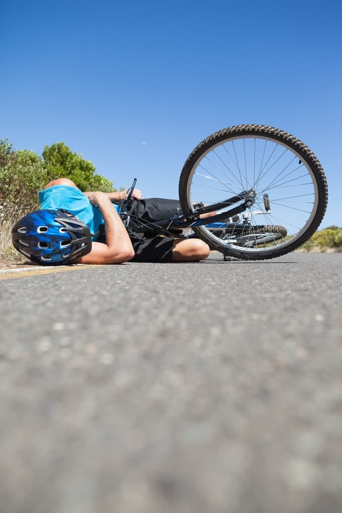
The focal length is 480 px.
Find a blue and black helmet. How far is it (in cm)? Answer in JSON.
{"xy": [52, 237], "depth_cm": 160.9}
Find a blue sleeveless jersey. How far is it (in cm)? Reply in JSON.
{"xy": [73, 205], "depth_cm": 187.1}
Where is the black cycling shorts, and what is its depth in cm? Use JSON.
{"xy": [149, 239], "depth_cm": 207.0}
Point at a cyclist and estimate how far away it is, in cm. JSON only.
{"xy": [94, 221], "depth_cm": 194.5}
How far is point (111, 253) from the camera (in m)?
1.804
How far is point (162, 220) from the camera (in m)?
1.966
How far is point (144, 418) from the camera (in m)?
0.687
